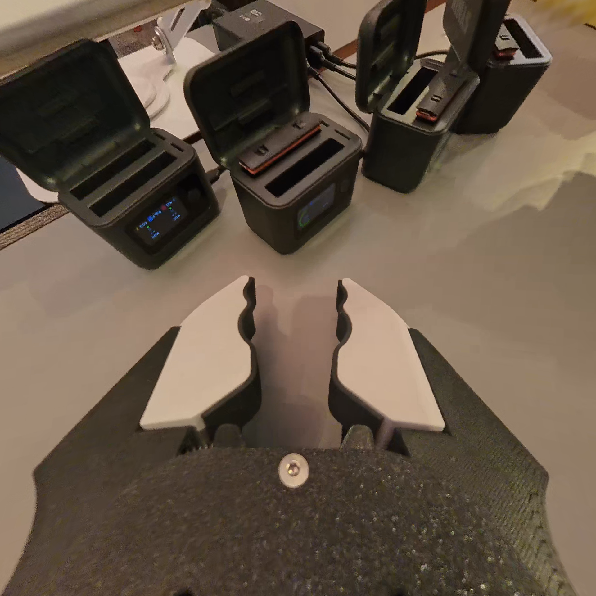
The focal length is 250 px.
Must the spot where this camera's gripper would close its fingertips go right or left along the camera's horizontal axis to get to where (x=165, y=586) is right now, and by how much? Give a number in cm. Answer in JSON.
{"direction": "left", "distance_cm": 1.8}

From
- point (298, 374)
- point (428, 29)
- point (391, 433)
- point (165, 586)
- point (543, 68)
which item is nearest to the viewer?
point (165, 586)

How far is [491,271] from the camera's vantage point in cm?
16.8

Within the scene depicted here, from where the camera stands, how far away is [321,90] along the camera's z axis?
0.253m

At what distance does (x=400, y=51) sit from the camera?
0.178m

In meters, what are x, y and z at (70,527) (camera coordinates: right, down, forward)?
(-0.040, 0.041, 0.044)

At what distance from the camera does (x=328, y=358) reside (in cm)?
15.0

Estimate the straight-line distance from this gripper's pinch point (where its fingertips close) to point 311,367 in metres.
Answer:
0.051

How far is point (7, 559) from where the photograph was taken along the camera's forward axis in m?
0.118

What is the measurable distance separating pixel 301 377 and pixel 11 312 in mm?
200

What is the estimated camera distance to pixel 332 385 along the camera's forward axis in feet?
0.241

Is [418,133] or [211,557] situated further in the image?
[418,133]

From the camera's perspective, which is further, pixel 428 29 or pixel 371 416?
pixel 428 29

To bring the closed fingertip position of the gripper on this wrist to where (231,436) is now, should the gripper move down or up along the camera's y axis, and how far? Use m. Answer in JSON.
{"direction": "down", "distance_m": 0.041}

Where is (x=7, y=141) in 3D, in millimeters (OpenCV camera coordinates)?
(-143, -77, 123)

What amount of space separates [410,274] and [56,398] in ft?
0.758

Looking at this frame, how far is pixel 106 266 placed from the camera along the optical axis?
181 millimetres

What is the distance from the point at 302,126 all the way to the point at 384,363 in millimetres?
143

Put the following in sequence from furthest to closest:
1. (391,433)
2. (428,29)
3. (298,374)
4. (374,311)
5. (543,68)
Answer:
(428,29) > (543,68) > (298,374) > (374,311) > (391,433)

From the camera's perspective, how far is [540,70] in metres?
0.175

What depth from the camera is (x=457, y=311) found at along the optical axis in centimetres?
15.8

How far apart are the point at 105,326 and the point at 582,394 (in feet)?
0.933

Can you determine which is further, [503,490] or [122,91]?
[122,91]

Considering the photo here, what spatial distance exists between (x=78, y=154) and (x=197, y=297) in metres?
0.109

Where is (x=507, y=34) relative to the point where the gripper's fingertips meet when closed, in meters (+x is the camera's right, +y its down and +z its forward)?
(0.148, -0.176, 0.032)

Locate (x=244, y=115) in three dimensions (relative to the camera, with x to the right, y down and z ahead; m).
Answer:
(-0.031, -0.107, 0.147)
